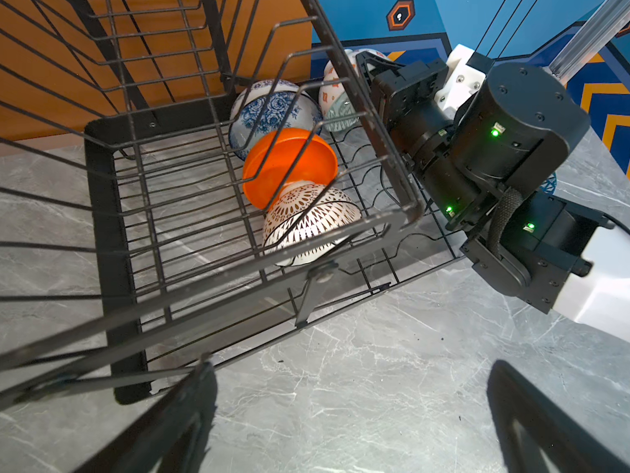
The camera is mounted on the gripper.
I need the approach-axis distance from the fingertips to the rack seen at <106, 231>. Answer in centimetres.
roughly 19.9cm

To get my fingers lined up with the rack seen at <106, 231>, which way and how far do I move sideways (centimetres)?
left: 25.7cm

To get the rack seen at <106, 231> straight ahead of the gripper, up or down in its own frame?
down

